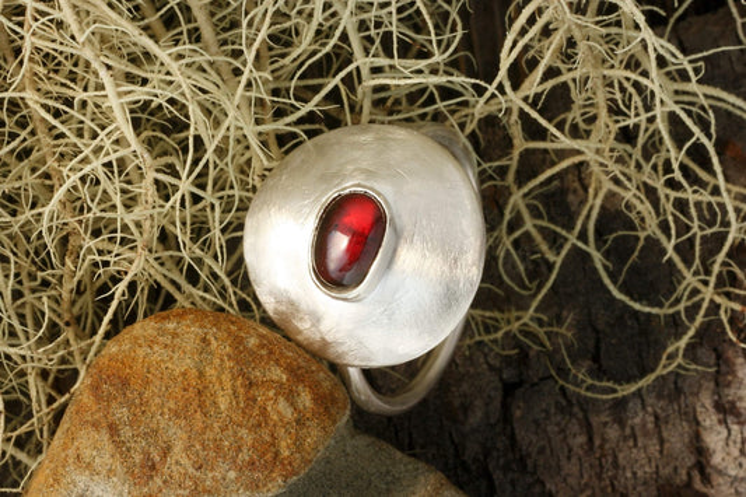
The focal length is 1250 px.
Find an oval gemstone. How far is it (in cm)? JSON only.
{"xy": [347, 240], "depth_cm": 11.1}
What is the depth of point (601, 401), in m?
0.140
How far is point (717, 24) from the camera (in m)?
0.135
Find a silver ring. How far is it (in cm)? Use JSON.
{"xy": [370, 251], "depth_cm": 11.1}
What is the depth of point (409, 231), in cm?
11.2
